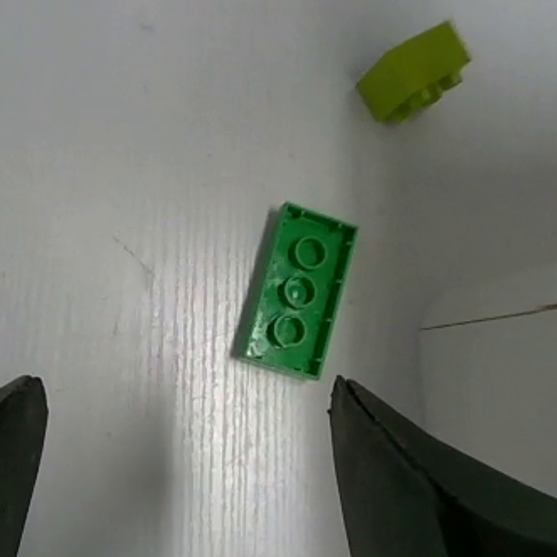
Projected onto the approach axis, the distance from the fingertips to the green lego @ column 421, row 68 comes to 16 cm.
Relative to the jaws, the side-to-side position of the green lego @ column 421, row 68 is 9 cm right.
